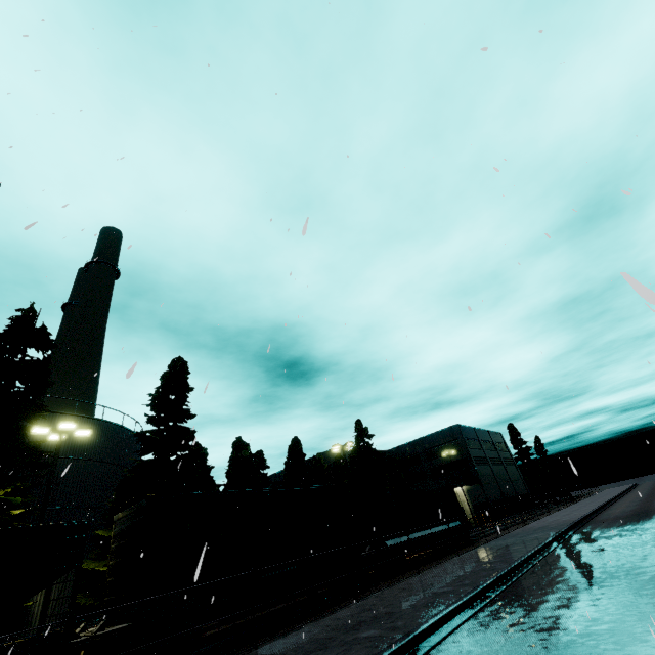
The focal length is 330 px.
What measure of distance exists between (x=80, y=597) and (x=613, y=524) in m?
34.1

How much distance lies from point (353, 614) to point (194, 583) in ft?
19.1

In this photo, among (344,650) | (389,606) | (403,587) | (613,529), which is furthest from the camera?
(613,529)

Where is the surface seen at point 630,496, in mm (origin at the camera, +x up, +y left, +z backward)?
(-20671, -37034, -39969)

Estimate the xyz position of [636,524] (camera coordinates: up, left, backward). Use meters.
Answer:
(-11.56, -18.11, -19.22)

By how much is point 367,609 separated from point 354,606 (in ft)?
4.55

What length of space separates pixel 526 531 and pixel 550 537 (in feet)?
25.4

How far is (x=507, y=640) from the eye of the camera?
749 centimetres

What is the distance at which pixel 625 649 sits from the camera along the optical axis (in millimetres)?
5938

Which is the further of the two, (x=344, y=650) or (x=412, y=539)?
(x=412, y=539)

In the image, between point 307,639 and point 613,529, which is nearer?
point 307,639

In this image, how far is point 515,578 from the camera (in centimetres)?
1270

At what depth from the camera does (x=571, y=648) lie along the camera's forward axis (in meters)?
6.43

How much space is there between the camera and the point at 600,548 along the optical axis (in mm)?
15070

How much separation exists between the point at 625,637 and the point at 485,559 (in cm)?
1292

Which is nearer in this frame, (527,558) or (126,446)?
(527,558)

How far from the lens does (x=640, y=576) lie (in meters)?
9.77

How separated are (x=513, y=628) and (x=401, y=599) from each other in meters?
5.77

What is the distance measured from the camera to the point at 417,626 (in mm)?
8820

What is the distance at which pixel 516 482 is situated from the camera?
6612 centimetres

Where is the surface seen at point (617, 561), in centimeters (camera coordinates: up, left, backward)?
(-862, -1069, -1207)

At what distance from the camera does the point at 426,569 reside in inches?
744

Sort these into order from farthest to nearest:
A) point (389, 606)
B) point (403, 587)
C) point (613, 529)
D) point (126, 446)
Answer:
point (126, 446), point (613, 529), point (403, 587), point (389, 606)
